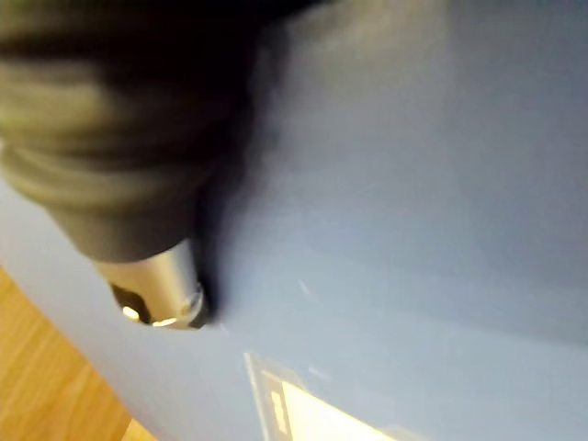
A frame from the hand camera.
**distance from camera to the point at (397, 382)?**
The z-distance from the camera to the point at (397, 382) is 81 millimeters.

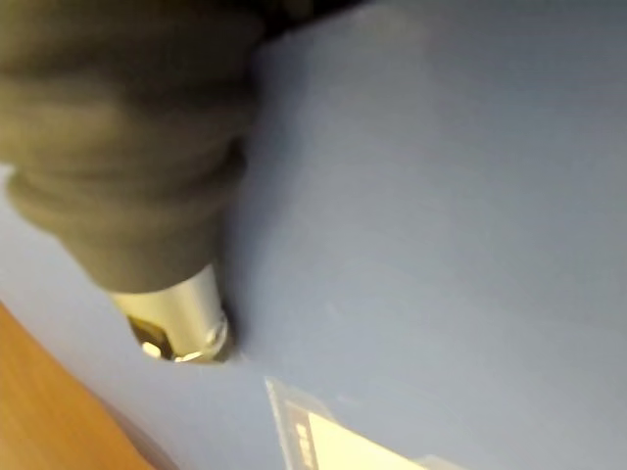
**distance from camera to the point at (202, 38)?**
The z-distance from the camera to the point at (202, 38) is 46 millimeters.

